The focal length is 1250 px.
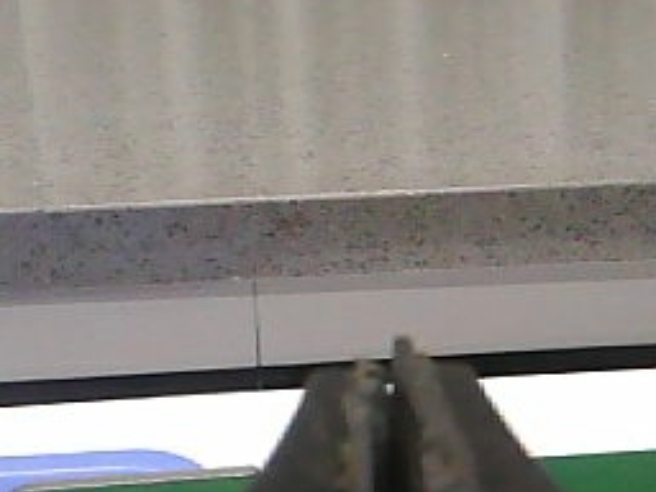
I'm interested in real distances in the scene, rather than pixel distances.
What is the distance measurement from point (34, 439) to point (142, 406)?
0.165 feet

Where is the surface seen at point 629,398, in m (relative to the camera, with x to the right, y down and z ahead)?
(0.137, 0.069, 0.573)

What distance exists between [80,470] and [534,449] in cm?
18.9

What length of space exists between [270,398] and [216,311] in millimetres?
48

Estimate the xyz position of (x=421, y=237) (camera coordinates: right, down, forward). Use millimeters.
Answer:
(43, -4, 575)

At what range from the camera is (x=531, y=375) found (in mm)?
614

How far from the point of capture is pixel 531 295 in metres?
0.59

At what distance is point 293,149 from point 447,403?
20.79 inches

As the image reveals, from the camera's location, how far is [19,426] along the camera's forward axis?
586 millimetres

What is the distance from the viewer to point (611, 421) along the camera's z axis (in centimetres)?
55.6

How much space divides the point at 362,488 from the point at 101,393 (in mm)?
531

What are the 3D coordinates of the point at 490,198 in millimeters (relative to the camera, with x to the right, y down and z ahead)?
(74, -21, 567)

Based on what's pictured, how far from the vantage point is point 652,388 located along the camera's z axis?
579 mm

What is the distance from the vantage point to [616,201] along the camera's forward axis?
0.57 meters

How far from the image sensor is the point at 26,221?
0.57m

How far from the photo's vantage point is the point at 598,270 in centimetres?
58.5

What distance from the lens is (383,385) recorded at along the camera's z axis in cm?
12.6
